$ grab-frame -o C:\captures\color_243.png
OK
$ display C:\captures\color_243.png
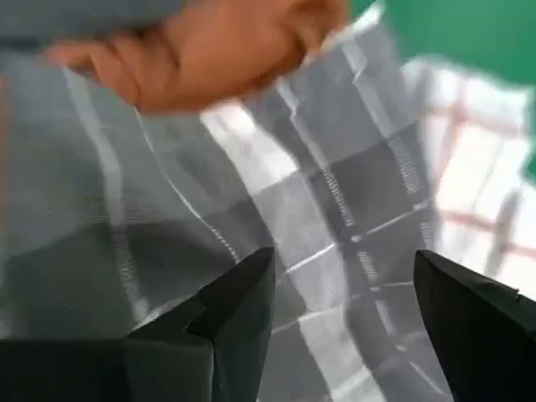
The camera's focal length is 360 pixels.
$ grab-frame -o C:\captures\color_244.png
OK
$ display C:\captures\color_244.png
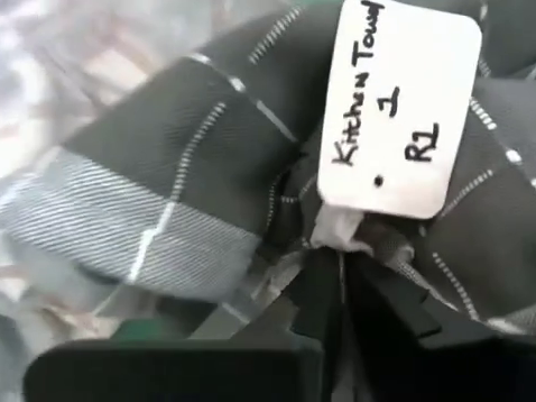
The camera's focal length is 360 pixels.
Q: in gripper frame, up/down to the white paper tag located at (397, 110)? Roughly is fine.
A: 2 inches up
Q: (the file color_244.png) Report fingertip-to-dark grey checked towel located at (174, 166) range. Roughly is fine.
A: about 2 inches
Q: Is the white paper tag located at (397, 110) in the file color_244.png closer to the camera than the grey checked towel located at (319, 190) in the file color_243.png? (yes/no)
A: yes
